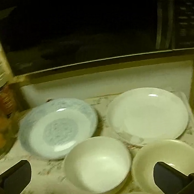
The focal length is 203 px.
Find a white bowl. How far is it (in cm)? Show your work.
Pixel: (98, 165)
Endpoints: (80, 189), (119, 139)
Size in pixels = √((119 − 80)² + (189 − 139)²) = 63 px
True size ≈ 11.5 cm
Distance = focal length × true size / size in pixels = 203 × 11.5 / 63 = 37.1 cm
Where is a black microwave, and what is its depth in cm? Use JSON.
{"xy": [92, 6], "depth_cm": 39.3}
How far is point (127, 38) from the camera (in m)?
0.44
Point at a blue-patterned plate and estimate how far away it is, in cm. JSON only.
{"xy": [59, 127], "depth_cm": 48.4}
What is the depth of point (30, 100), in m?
0.57
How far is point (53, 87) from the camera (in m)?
0.57
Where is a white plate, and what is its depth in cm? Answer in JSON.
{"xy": [147, 115], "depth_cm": 46.7}
